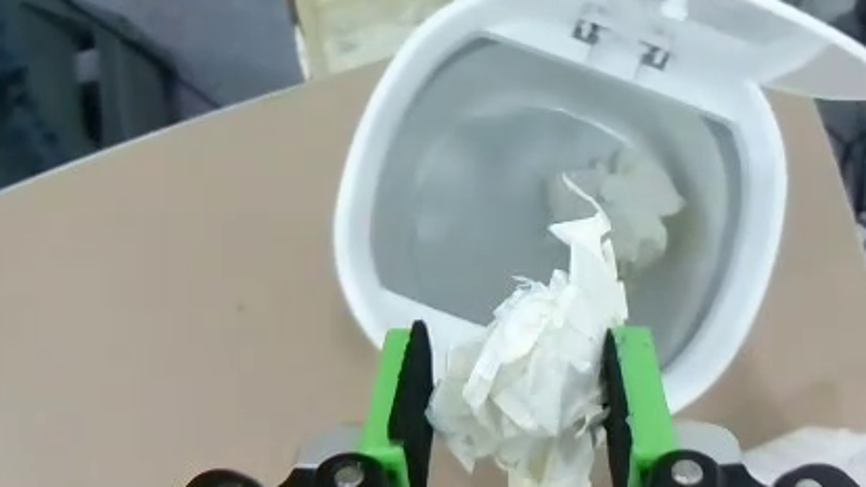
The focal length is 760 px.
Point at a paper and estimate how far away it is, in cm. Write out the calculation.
Location: (632, 187)
Endpoints: (582, 169), (668, 239)
Size in the image = √((668 - 582)² + (239 - 169)²) = 111 px
Physical size ≈ 5.2 cm
Depth = focal length × physical size / size in the image = 760 × 5.2 / 111 = 35.6 cm
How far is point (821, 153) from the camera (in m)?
0.369
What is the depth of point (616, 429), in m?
0.124
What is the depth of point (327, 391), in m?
0.337
